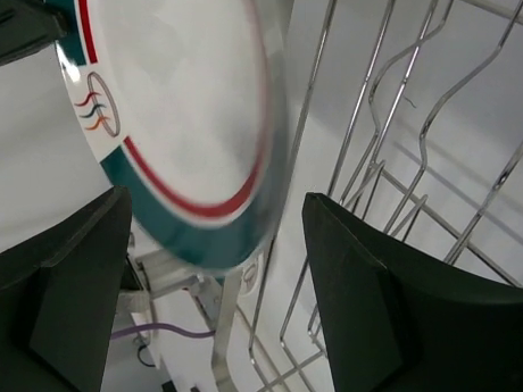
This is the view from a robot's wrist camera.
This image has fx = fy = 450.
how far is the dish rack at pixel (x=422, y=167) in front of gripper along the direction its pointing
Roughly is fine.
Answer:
About 76 mm.
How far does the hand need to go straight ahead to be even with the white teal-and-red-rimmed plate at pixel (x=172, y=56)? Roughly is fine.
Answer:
About 71 mm.
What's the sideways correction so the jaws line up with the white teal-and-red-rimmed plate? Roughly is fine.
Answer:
18 mm to the left.
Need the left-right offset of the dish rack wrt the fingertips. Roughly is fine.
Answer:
122 mm to the right.
